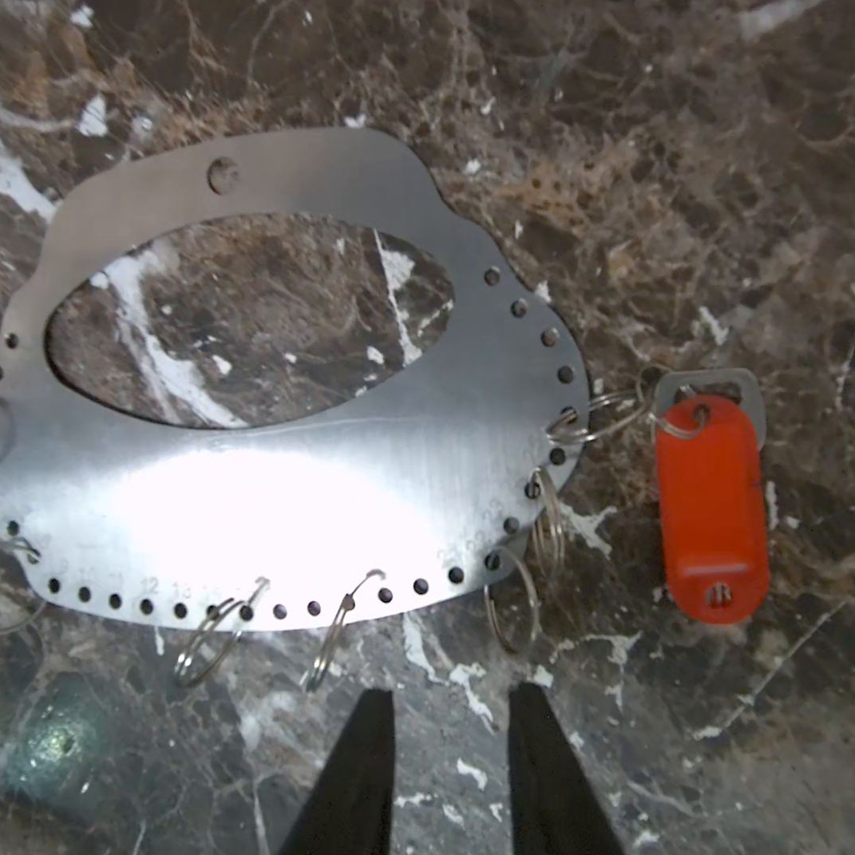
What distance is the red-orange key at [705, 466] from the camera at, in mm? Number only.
117
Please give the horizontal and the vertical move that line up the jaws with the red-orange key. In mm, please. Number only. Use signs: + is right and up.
(57, 25)
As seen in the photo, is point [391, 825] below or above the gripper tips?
below
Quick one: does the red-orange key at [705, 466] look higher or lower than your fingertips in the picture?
higher
